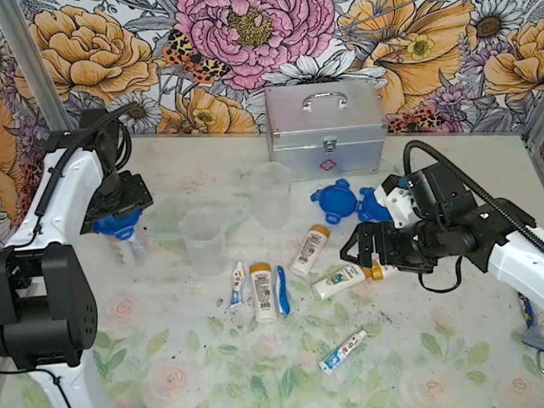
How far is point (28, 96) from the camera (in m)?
1.105
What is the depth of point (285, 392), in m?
0.844
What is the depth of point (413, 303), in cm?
95.2
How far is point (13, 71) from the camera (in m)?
1.039
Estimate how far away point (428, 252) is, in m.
0.676
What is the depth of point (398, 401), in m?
0.838
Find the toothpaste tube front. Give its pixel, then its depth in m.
(332, 359), 0.871 m
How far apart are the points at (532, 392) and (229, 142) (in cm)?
84.4
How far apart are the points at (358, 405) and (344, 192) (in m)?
0.464
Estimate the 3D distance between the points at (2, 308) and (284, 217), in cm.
65.2
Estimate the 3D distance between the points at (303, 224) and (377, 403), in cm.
38.9
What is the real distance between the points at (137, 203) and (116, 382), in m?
0.320
